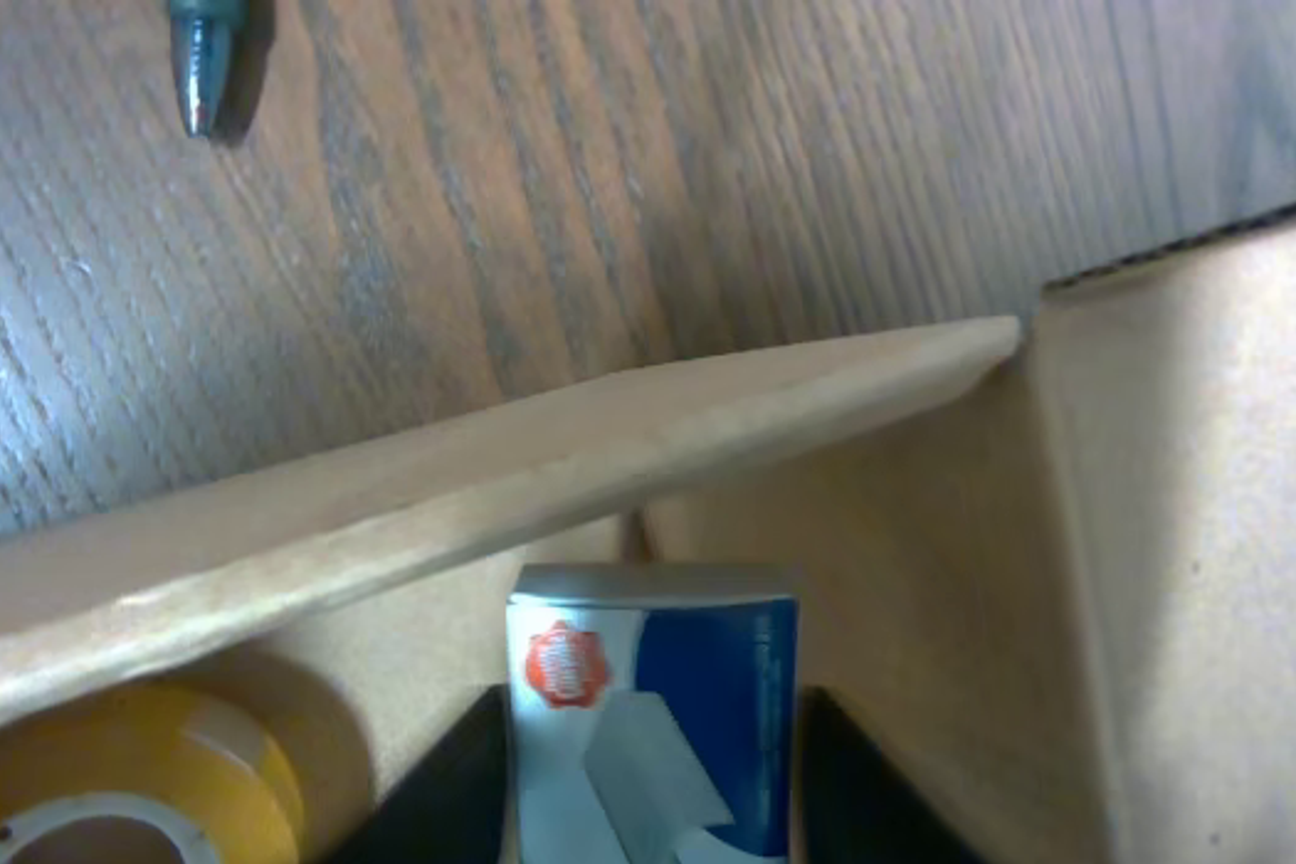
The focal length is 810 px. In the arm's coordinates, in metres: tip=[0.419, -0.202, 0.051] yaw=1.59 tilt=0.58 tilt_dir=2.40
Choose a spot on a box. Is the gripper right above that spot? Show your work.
Box: pixel (652, 645)
Spot straight below the gripper: (642, 728)
Gap right in the image ~ -0.006 m
Gap up in the image ~ 0.015 m
Image right, in the arm's axes = (cos(yaw), sin(yaw)) = (cos(1.59), sin(1.59)) = (-0.019, 1.000)
Image up, in the arm's axes = (-sin(yaw), cos(yaw)) = (-1.000, -0.019)
Move = gap right * image right + gap up * image up = -0.006 * (-0.019, 1.000) + 0.015 * (-1.000, -0.019) = (-0.015, -0.006) m
Goal = tip + move = (0.419, -0.202) + (-0.015, -0.006) = (0.404, -0.208) m
Length of the move = sqrt((-0.015)**2 + (-0.006)**2) = 0.016 m
Lined up (within 0.02 m)? 0.016 < 0.02, so yes
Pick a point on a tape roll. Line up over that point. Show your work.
Tape roll: pixel (146, 754)
Spot straight below the gripper: (642, 728)
Gap right in the image ~ -0.057 m
Gap up in the image ~ -0.012 m
Image right, in the arm's axes = (cos(yaw), sin(yaw)) = (cos(1.59), sin(1.59)) = (-0.019, 1.000)
Image up, in the arm's axes = (-sin(yaw), cos(yaw)) = (-1.000, -0.019)
Move = gap right * image right + gap up * image up = -0.057 * (-0.019, 1.000) + (-0.012) * (-1.000, -0.019) = (0.013, -0.057) m
Goal = tip + move = (0.419, -0.202) + (0.013, -0.057) = (0.432, -0.259) m
Length of the move = sqrt(0.013**2 + (-0.057)**2) = 0.058 m
Already lined up (within 0.02 m)? 0.058 >= 0.02, so no
